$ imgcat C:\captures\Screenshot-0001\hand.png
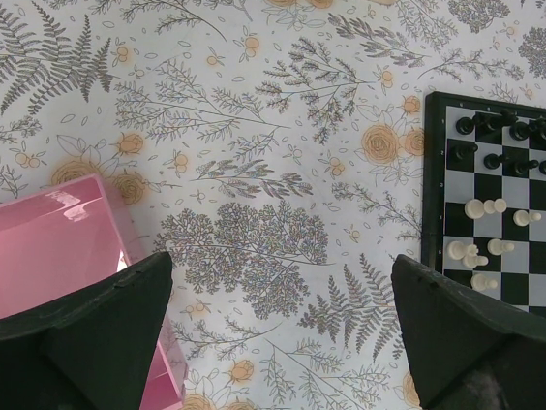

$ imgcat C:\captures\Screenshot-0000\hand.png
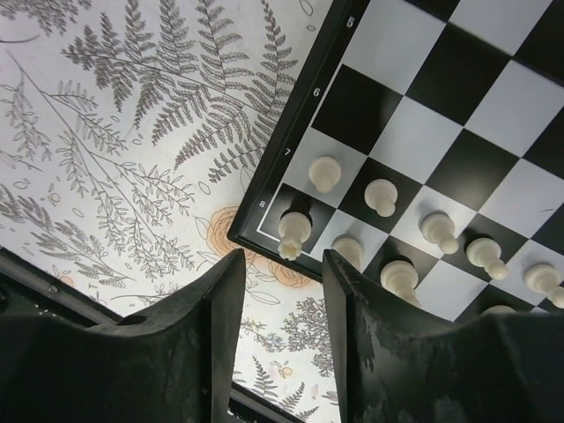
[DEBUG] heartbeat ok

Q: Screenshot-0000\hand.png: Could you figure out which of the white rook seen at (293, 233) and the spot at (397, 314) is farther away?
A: The white rook seen at (293, 233)
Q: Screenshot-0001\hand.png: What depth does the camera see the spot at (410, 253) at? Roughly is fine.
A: 36 cm
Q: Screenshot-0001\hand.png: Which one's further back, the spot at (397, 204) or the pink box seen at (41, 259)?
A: The spot at (397, 204)
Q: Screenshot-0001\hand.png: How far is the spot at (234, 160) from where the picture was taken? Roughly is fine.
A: 35 cm
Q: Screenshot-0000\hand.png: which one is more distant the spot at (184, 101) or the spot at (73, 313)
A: The spot at (73, 313)
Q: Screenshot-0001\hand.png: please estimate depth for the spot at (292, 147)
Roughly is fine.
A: 36 cm
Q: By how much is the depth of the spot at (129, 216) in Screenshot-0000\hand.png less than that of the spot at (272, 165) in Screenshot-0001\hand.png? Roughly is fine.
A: 13 cm
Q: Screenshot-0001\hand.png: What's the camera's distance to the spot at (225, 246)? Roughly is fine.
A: 34 cm
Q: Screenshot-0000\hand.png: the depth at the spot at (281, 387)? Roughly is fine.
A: 26 cm
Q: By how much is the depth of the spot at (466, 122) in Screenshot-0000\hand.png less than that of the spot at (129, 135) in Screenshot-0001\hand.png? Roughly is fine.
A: 18 cm
